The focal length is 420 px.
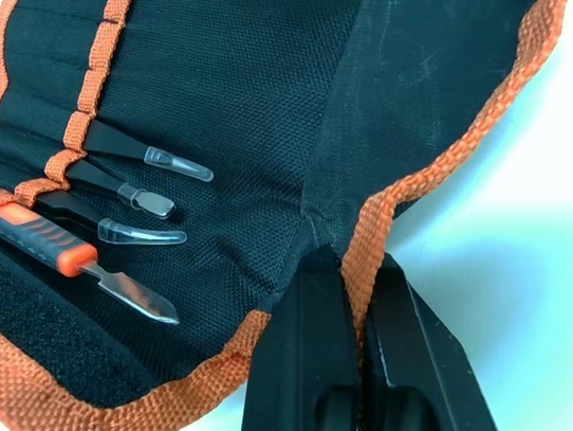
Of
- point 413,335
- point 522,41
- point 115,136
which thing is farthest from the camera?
point 115,136

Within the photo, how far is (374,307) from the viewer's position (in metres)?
0.067

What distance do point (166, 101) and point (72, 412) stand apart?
0.094m

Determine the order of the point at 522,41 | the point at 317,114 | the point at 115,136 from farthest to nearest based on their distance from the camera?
the point at 115,136
the point at 317,114
the point at 522,41

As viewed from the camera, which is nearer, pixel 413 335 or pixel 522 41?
pixel 413 335

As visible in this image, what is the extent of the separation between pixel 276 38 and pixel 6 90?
127 millimetres

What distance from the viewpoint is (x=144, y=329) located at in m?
0.107

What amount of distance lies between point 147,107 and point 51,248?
0.054 meters

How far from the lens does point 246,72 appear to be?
0.415 feet

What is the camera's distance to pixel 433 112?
3.86 inches

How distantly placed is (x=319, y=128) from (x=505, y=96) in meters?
0.046

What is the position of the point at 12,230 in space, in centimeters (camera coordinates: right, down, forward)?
(-8.1, 0.4, 12.5)

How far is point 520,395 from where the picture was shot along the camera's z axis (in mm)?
91

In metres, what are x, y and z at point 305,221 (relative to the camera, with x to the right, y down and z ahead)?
(0.005, 0.002, 0.108)

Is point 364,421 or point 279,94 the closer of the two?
point 364,421

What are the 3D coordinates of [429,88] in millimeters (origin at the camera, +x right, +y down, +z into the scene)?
(35, -31, 100)

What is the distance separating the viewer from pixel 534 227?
0.096 metres

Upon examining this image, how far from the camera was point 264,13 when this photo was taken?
0.129m

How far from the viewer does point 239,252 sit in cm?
11.3

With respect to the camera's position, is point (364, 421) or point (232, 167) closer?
point (364, 421)

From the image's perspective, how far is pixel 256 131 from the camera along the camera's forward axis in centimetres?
12.0

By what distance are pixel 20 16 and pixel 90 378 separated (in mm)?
164

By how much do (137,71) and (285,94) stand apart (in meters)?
0.061
